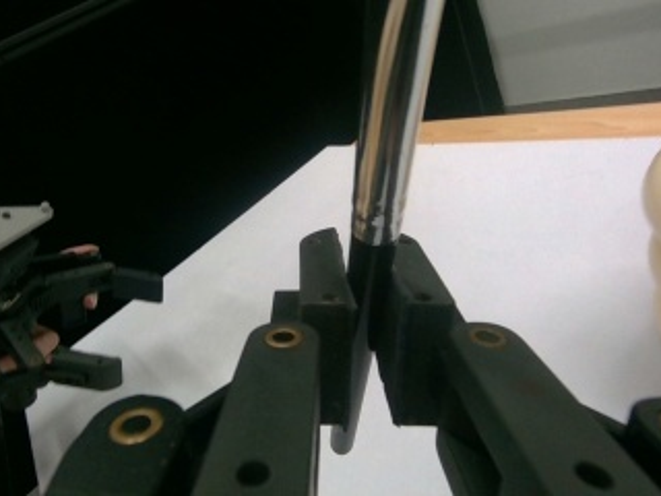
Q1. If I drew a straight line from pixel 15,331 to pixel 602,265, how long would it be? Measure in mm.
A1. 370 mm.

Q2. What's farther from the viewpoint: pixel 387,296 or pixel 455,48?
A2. Pixel 455,48.

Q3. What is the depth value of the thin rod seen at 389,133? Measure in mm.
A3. 73 mm.

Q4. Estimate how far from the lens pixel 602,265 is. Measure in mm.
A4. 276 mm.

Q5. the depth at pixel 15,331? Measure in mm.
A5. 279 mm.

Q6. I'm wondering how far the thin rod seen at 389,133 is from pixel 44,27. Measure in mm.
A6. 1150 mm.

